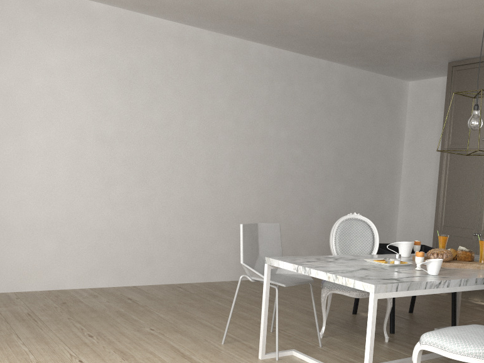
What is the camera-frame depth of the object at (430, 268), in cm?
287.8
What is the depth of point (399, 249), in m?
3.577
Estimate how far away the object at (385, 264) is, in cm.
321.5
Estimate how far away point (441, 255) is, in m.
3.252
